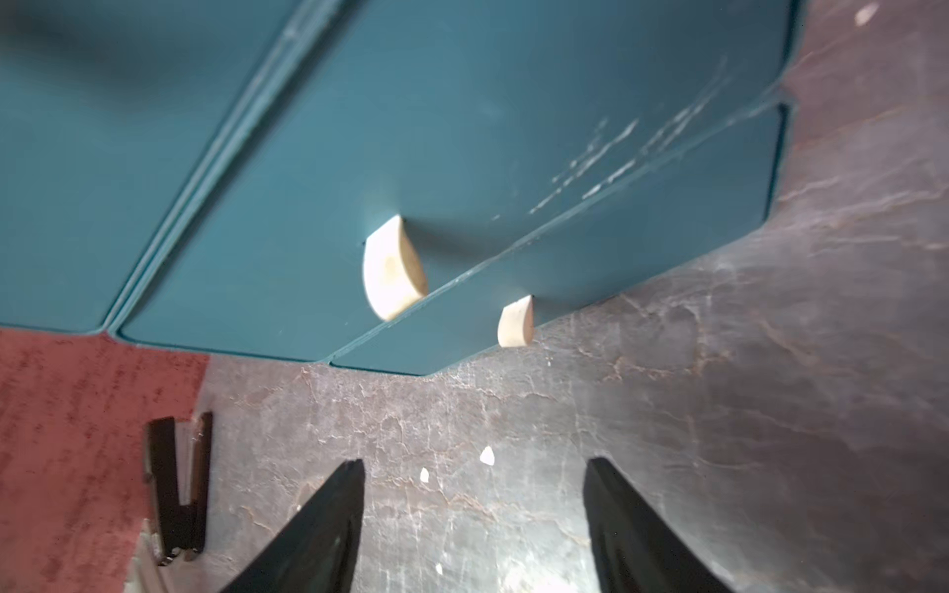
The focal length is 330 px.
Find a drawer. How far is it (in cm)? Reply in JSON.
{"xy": [690, 204], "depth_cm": 10.6}
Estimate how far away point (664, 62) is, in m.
0.06
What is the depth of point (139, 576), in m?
0.45
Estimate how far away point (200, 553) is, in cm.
36.0
